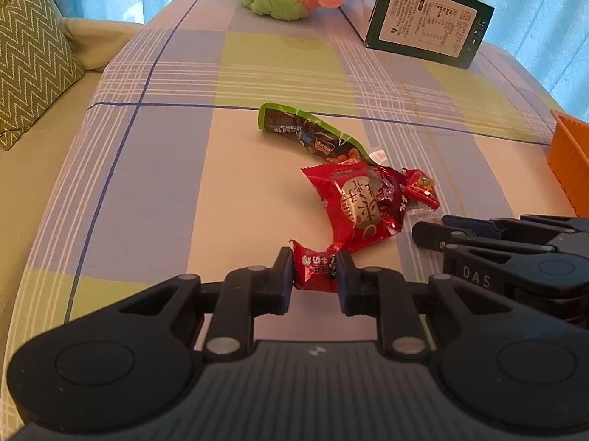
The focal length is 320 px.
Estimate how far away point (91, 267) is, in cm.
16.5
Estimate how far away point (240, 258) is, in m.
0.199
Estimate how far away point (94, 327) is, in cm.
5.5
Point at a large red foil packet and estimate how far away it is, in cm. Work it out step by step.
Location: (349, 190)
Edge pixels: (336, 164), (371, 243)
Span in the image = sqrt((371 - 336)^2 + (243 - 164)^2) = 86 px
Actual span: about 6.1 cm
Distance = focal length * actual span / span in the image = 320 * 6.1 / 86 = 22.7 cm
